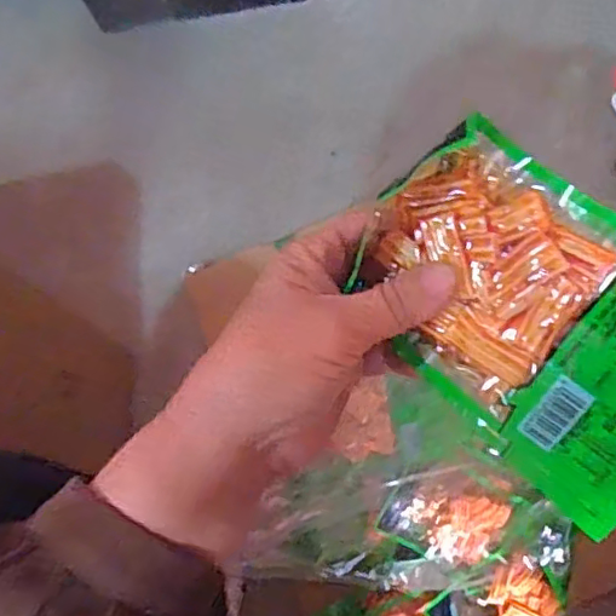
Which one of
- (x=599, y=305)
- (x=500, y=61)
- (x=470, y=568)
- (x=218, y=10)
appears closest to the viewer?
(x=599, y=305)

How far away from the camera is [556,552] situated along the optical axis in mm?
545

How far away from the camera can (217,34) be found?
3.157ft

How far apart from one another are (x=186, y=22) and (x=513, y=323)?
2.793 ft

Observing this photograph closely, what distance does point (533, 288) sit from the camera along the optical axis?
0.250m

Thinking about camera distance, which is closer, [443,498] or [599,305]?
[599,305]

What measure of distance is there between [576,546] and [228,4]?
0.804 meters

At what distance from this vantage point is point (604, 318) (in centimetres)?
24.0

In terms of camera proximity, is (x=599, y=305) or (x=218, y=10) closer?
(x=599, y=305)

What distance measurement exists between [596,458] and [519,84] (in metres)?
0.694

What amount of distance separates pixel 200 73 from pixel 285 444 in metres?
0.825

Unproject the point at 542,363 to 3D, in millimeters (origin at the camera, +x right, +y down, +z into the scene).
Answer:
(92, 22, 256)

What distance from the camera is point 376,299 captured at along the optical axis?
26.5 cm

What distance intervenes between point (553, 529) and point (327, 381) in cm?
37.0

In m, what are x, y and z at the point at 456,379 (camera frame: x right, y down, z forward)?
(0.063, 0.030, 0.279)

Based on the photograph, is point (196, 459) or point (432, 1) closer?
point (196, 459)

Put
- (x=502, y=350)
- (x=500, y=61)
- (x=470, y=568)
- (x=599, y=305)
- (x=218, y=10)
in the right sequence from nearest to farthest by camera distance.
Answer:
1. (x=599, y=305)
2. (x=502, y=350)
3. (x=470, y=568)
4. (x=500, y=61)
5. (x=218, y=10)

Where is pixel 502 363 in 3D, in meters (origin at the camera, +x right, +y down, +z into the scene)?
(0.078, 0.022, 0.265)

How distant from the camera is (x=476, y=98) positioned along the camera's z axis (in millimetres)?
848

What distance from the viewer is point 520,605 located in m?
0.646

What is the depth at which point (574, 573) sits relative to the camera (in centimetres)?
65.3

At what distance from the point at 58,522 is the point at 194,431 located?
6.3 cm

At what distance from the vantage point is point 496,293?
10.16 inches
